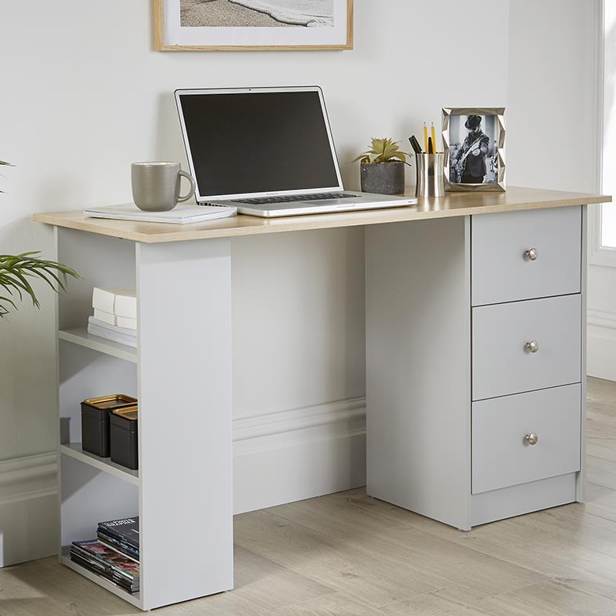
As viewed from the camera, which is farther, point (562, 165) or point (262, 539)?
point (562, 165)

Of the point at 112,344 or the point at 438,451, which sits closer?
the point at 112,344

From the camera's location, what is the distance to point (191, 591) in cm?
246

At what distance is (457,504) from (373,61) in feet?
3.97

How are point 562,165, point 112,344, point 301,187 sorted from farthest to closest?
1. point 562,165
2. point 301,187
3. point 112,344

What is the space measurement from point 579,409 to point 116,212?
135 cm

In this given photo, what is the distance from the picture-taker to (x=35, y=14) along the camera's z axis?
8.46 ft

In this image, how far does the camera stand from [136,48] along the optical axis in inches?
108

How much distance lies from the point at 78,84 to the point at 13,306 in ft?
1.75

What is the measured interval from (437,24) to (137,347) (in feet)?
4.76

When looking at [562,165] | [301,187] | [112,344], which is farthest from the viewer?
[562,165]

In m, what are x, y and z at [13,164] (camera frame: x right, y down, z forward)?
(-0.66, -0.32, 2.59)

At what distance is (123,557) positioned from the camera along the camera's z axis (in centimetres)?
251

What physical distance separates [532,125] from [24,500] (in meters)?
2.79

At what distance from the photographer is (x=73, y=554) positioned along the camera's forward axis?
8.67 feet

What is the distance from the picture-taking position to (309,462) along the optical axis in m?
3.14

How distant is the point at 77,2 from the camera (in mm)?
2636

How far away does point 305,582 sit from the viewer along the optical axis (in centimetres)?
255

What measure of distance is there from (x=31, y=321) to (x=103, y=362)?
0.20 metres

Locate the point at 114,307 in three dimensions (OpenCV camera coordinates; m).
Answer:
(-0.41, 0.00, 2.45)

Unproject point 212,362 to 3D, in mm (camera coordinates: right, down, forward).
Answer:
(-201, 114, 2418)

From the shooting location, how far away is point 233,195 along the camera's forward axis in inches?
109
